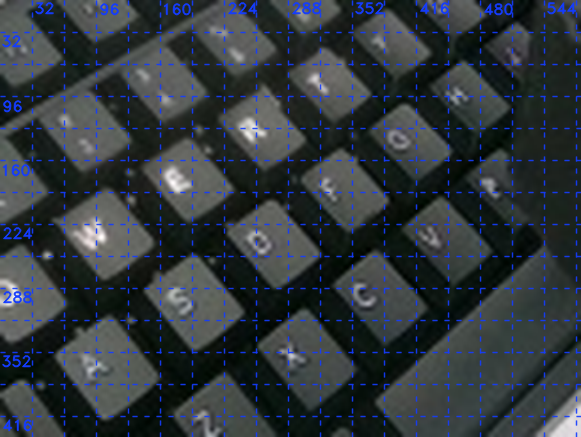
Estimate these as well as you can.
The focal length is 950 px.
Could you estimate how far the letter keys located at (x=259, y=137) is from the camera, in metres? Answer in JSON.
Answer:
{"result_m": 0.182}
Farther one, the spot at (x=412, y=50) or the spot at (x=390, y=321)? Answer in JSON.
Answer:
{"result": "spot at (x=412, y=50)"}
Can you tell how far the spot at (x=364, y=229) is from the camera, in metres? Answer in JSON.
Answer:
{"result_m": 0.181}
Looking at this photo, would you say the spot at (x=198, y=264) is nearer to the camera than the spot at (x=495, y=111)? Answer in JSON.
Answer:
{"result": true}
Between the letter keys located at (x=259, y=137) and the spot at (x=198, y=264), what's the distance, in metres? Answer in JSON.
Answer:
{"result_m": 0.030}
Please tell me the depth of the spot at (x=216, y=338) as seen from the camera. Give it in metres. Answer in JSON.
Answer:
{"result_m": 0.162}
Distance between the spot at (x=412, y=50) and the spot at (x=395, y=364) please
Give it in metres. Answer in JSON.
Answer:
{"result_m": 0.067}
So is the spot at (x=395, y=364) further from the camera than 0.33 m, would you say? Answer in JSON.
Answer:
{"result": false}
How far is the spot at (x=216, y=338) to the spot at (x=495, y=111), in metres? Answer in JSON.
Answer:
{"result_m": 0.079}
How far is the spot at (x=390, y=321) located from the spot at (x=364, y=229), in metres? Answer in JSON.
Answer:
{"result_m": 0.018}
